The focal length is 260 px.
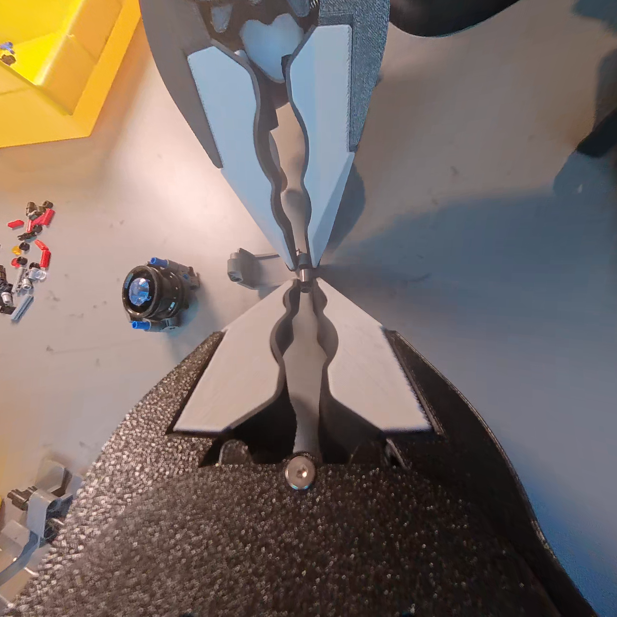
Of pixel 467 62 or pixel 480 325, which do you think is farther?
pixel 467 62

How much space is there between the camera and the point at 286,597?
0.124ft

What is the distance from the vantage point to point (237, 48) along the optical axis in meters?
0.117

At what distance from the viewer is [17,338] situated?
0.216 metres

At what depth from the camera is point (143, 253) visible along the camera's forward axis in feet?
0.674

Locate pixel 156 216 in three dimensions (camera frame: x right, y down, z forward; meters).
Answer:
(-0.125, -0.076, 0.213)

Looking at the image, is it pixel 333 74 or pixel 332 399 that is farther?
pixel 333 74

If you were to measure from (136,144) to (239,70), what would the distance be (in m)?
0.202

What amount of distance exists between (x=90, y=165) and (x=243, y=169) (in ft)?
0.775

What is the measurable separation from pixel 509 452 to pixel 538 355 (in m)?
0.046

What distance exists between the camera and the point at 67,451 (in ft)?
0.573

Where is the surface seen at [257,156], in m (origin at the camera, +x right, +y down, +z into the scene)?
(-0.024, -0.070, 0.120)

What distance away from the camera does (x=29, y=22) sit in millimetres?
338

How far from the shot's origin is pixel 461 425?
6.5 centimetres

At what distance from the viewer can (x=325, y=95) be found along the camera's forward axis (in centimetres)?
10.7

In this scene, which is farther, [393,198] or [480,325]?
[393,198]

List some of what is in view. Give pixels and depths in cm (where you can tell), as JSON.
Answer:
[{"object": "small dark pin", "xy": [303, 275]}, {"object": "yellow bin", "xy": [50, 83], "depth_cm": 21.7}, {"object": "grey counter", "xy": [467, 267], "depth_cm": 14.0}]

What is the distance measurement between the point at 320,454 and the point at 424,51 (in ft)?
0.905
